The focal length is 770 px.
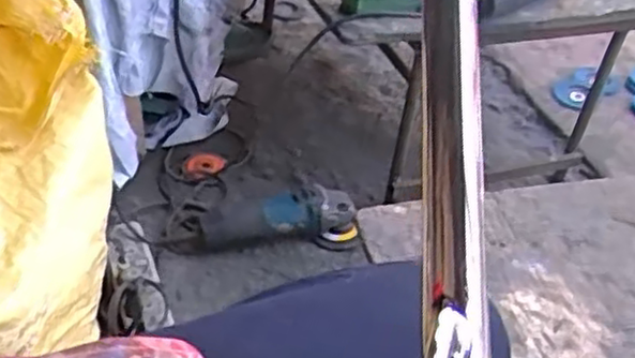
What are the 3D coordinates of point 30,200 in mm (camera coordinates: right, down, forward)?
(-361, 28, 965)

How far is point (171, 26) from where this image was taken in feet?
4.17

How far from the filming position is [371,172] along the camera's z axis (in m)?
1.39

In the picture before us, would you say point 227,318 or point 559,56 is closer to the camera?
point 227,318

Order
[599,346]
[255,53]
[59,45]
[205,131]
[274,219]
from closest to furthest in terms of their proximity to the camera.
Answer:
[599,346] → [59,45] → [274,219] → [205,131] → [255,53]

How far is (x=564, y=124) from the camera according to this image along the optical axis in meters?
1.52

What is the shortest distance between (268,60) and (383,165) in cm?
43.5

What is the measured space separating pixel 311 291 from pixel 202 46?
94.8cm

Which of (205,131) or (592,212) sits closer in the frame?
(592,212)

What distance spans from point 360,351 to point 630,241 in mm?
388

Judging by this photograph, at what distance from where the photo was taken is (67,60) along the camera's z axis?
100.2 cm

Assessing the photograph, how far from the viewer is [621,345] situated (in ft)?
1.93

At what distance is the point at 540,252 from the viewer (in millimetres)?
647

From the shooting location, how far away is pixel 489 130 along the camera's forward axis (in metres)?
1.59

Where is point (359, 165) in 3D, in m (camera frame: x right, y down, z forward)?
(0.076, -0.024, 1.403)

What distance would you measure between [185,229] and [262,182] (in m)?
0.20

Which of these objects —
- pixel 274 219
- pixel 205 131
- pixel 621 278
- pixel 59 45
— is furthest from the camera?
pixel 205 131

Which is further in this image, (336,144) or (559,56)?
(559,56)

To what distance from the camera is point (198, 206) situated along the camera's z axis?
129.2cm

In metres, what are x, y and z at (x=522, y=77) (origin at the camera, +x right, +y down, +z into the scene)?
(0.441, -0.218, 1.660)

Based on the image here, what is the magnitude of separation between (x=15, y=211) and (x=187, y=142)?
49.4 centimetres

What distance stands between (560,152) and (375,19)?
54.7 centimetres

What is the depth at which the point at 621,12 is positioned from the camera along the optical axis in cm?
114.3
